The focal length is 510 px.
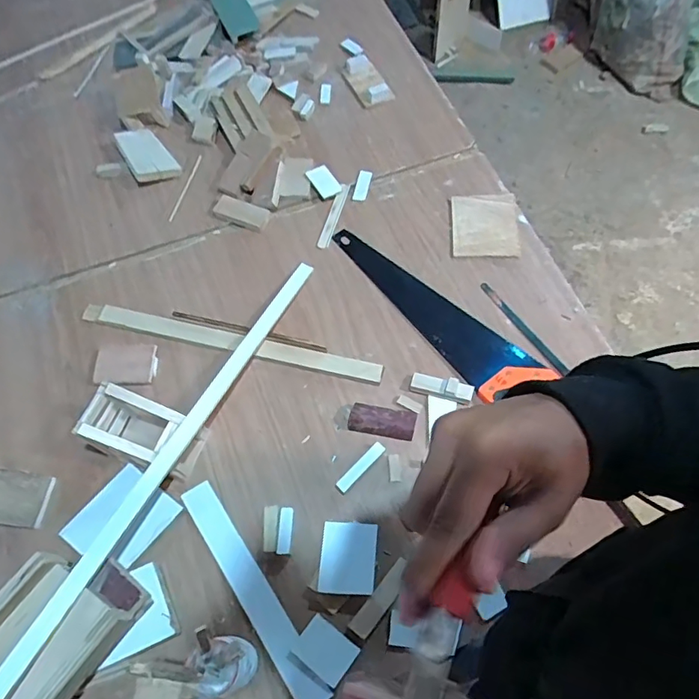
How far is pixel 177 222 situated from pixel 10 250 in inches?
11.86

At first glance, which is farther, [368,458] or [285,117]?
[285,117]

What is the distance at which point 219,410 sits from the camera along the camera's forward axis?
793mm

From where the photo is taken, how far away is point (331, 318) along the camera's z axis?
863mm

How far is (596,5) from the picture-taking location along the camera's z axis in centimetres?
214.6

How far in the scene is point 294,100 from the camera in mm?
1151

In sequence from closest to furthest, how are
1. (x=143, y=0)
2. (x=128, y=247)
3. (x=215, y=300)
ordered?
(x=215, y=300) < (x=128, y=247) < (x=143, y=0)

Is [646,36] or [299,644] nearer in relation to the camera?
[299,644]

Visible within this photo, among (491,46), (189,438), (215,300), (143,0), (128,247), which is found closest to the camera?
(189,438)

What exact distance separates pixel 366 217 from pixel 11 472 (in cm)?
69.5

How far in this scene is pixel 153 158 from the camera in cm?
106.5

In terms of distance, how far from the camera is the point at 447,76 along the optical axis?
2.420m

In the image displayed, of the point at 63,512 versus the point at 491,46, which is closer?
the point at 63,512

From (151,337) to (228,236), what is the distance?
0.233 m

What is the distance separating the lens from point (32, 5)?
4.708 feet

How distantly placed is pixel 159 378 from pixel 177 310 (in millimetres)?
123

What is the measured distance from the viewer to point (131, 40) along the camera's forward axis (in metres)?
1.314

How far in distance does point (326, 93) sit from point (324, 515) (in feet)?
2.885

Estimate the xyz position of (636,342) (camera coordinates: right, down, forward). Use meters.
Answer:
(0.952, -0.016, 1.623)

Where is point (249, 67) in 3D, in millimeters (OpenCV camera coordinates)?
(-203, -585, 1209)

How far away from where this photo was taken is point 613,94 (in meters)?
2.132

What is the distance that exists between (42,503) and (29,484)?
35mm

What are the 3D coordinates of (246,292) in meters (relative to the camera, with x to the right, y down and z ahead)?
(-0.169, -0.088, 0.905)
